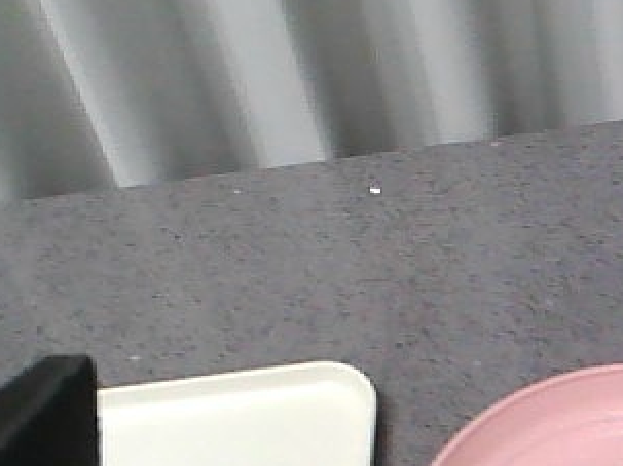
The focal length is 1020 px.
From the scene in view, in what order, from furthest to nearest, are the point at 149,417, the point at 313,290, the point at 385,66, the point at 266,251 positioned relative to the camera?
the point at 385,66 > the point at 266,251 > the point at 313,290 > the point at 149,417

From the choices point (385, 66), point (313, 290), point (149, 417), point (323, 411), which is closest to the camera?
point (323, 411)

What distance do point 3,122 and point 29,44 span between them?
69mm

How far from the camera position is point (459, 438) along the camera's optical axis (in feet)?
1.493

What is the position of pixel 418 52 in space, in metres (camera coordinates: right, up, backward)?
(0.075, 0.128, -0.717)

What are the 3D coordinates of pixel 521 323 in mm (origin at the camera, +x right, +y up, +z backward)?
(113, -49, -549)

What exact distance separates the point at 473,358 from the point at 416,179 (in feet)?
0.657

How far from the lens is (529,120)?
0.735 m

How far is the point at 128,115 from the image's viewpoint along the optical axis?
0.776 m

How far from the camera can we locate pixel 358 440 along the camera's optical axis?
0.496 m

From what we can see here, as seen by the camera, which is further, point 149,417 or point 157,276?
point 157,276

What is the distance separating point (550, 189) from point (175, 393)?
0.268 meters

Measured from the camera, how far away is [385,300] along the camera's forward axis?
59.9 cm

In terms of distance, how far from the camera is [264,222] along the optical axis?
0.708m

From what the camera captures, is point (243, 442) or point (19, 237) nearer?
point (243, 442)

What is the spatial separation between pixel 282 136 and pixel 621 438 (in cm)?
38.6

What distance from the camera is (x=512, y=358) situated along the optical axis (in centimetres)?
52.8

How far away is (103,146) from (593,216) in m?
0.375

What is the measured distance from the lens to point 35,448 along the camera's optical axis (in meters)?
0.105

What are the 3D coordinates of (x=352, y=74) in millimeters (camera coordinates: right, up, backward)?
(30, 115, -743)

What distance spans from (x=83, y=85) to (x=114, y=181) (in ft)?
0.324

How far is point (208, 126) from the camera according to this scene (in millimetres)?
798

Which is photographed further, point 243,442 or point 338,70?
point 338,70
